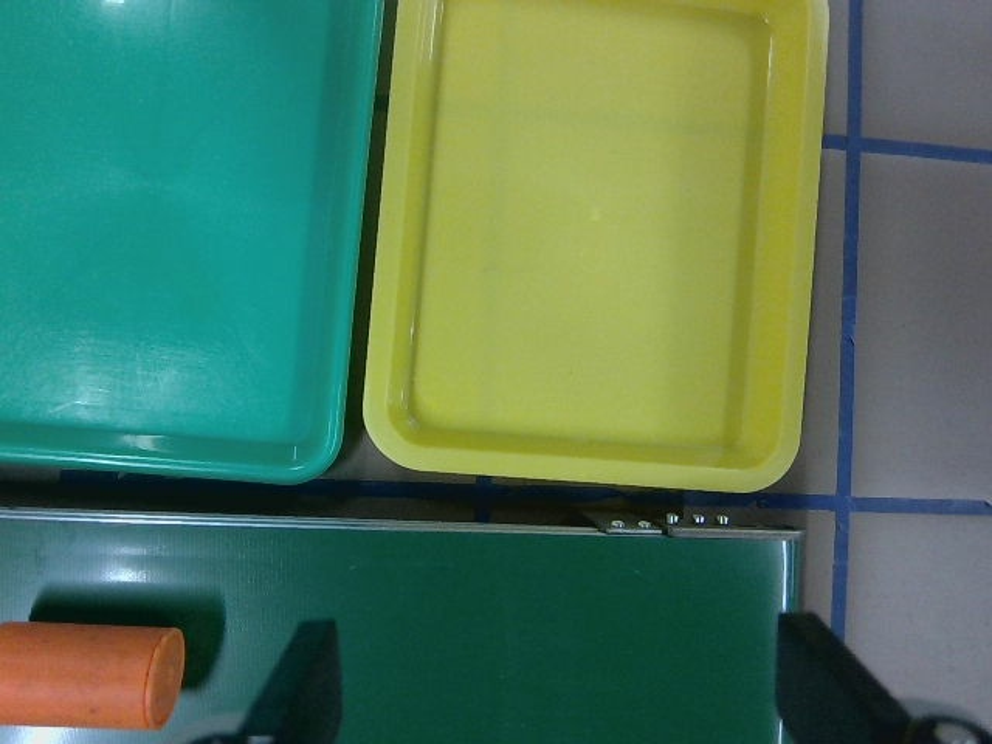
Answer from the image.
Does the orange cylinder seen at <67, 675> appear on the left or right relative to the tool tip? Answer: Left
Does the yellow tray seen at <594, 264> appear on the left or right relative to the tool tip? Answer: Right
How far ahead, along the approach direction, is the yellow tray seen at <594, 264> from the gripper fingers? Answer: About 30.6 centimetres
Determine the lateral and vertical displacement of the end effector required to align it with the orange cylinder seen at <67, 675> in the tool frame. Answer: Left by 21.5 centimetres; down by 10.3 centimetres
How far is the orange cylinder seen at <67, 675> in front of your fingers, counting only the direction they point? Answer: About 16.5 centimetres
